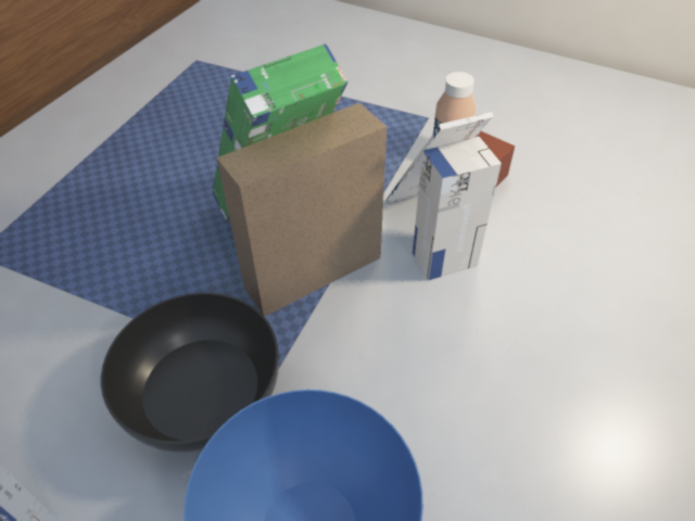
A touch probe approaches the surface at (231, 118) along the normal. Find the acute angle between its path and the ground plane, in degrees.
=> 0°
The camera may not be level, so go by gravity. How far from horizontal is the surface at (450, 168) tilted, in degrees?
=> 0°
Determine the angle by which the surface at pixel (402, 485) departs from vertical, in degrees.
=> 27°
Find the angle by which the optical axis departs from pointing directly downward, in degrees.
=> 42°
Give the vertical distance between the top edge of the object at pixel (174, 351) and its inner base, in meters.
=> 0.043 metres
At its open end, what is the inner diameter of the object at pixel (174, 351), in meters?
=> 0.141 metres
